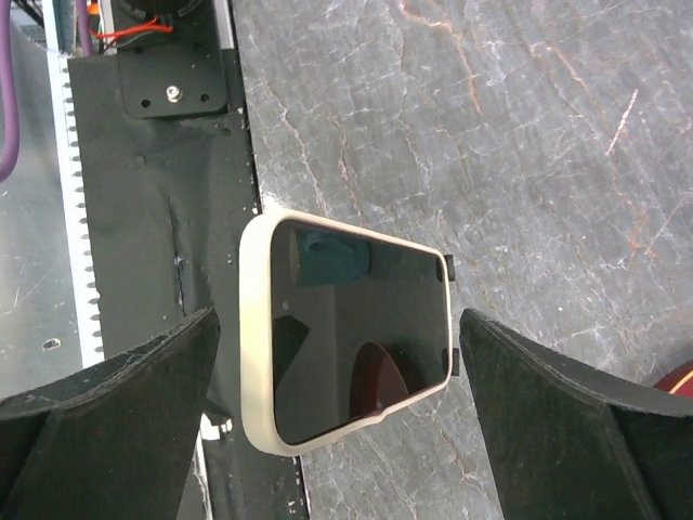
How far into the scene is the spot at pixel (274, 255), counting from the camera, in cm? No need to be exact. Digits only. 13
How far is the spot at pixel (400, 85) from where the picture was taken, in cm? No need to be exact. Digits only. 33
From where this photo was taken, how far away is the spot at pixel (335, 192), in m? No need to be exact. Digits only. 0.32
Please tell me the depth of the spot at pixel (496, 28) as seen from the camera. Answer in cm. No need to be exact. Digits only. 35
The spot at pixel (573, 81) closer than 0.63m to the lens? yep
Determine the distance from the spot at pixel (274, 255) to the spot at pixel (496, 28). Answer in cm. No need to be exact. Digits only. 33
